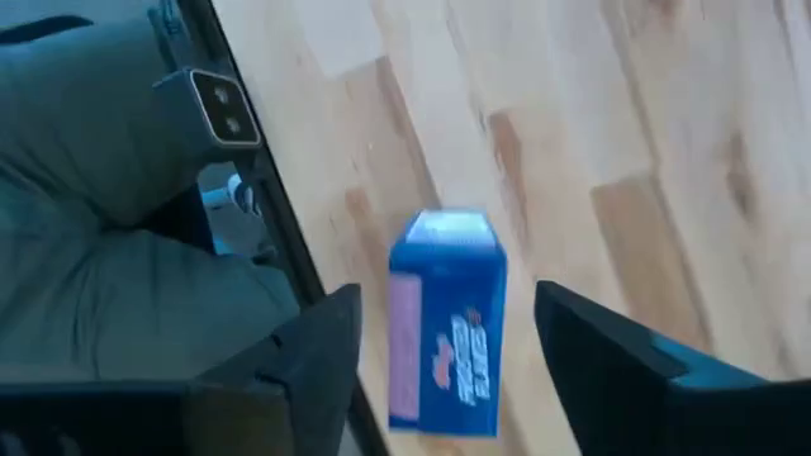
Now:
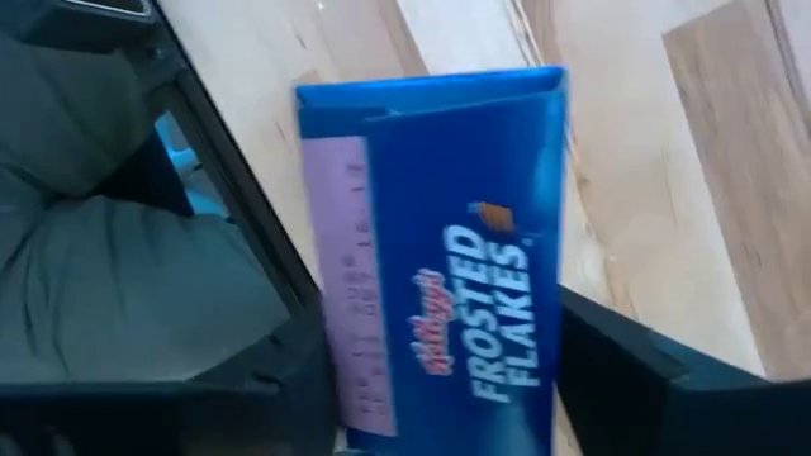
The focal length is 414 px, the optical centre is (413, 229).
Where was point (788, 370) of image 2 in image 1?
hidden
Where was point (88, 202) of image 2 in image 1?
[135, 233]
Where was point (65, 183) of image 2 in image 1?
[120, 214]
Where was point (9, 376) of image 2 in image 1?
[54, 377]
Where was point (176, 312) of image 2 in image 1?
[203, 336]
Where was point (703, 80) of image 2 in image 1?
[617, 224]
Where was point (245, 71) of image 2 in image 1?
[313, 179]
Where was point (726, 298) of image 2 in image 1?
hidden
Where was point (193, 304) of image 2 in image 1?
[217, 331]
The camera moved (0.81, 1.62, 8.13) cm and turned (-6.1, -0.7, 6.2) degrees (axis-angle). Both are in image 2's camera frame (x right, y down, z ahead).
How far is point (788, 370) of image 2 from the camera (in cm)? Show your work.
Same point in image 1: hidden, so can't triangulate
Estimated depth ~ 19.1 cm
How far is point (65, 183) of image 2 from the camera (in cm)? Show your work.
Same point in image 1: (120, 214)
Lens distortion: small
Without the rotation = (120, 214) rotated by (6.1, 0.7, -6.2) degrees = (124, 201)
Shift in x = 124 - 65 = 59 px
Pixels from centre = 124 - 413 = -289 px
Depth = (focal length * move right - pixels from centre * move ahead) / shift = (414 * 0.81 - (-289) * 8.13) / 59 = (335.34 - (-2349.57)) / 59 = 2684.91 / 59 = 45.5 cm
